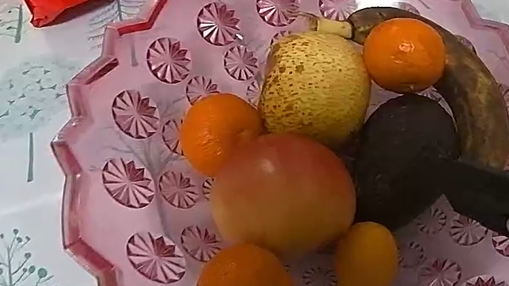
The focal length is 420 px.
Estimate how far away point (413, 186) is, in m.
0.192
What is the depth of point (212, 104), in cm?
21.5
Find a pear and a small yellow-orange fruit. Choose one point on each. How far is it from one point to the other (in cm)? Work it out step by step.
Pear: pixel (316, 91), depth: about 19.7 cm
Small yellow-orange fruit: pixel (367, 259), depth: about 18.4 cm
Difference in the image plane: about 8.3 cm
Depth difference = 19.7 - 18.4 = 1.3 cm
Distance = sqrt(difference in the image plane^2 + depth difference^2) = sqrt(8.3^2 + 1.3^2) = 8.4 cm
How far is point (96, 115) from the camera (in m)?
0.207
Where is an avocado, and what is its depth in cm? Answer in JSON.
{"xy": [404, 159], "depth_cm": 19.2}
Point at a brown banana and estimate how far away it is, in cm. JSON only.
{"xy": [476, 98], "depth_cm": 19.1}
